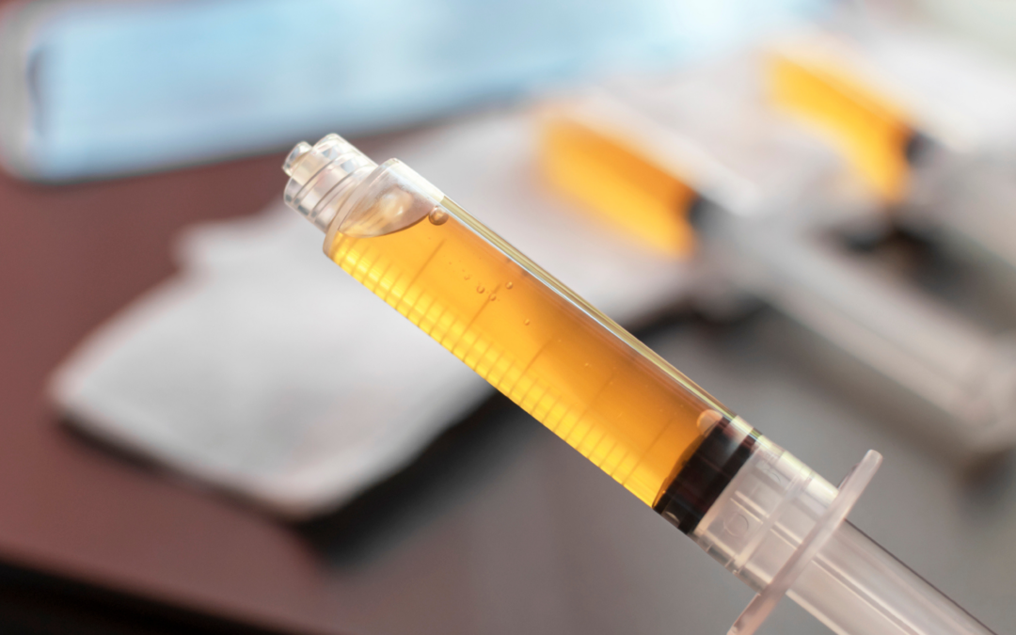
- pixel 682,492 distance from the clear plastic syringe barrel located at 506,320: 3 cm
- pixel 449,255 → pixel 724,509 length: 4 cm
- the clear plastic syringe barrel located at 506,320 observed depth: 11 cm
